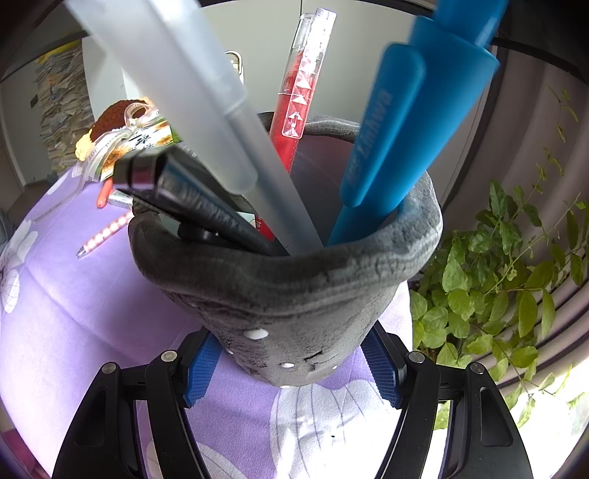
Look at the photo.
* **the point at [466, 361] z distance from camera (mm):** 283
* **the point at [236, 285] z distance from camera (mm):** 40
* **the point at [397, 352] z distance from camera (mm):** 77
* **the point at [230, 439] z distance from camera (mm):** 81
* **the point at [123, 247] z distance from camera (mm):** 155
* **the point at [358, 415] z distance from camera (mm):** 90
